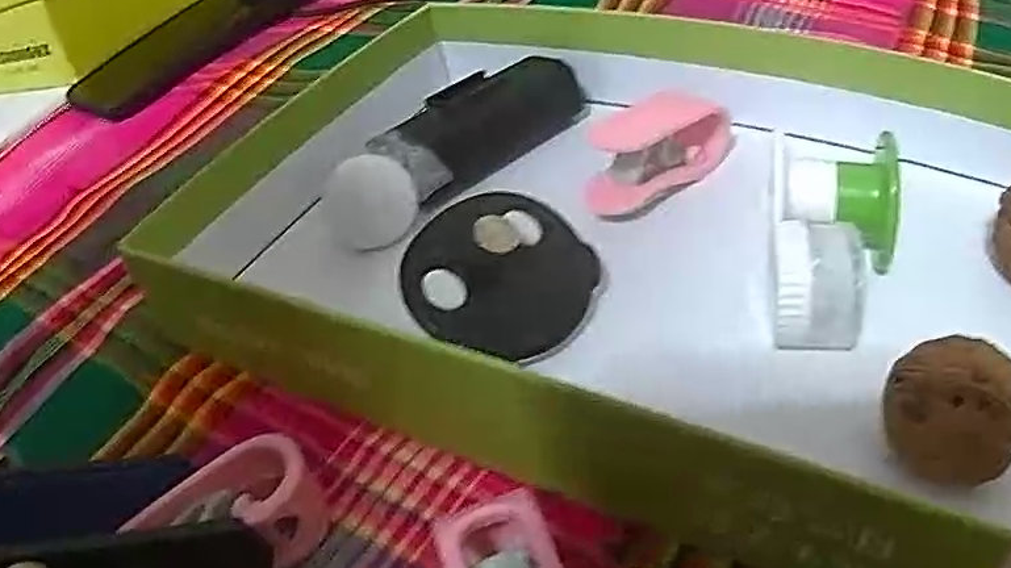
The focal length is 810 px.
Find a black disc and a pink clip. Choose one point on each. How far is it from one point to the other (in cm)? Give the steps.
Black disc: at (529, 287), depth ≈ 18.1 cm
Pink clip: at (667, 138), depth ≈ 20.5 cm
Offset in the image plane ≈ 6.0 cm
Depth offset = 20.5 - 18.1 = 2.4 cm
Straight-line distance = sqrt(offset in the image plane^2 + depth offset^2) = sqrt(6.0^2 + 2.4^2) = 6.5 cm
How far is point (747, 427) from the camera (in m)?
0.16
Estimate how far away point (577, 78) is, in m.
0.24
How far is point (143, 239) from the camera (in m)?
0.20
